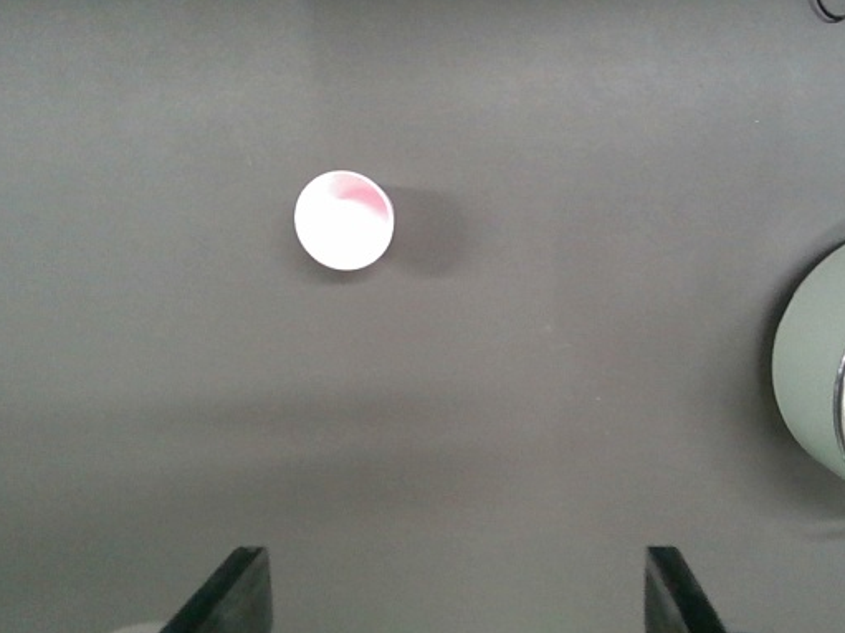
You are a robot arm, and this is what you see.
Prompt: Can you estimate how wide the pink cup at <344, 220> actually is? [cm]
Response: Roughly 7.9 cm.

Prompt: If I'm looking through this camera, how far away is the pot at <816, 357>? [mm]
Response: I'd say 523 mm.

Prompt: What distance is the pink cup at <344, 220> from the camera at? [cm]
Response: 54.8 cm or so.

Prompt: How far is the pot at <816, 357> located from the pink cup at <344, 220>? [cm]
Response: It's about 41.0 cm.

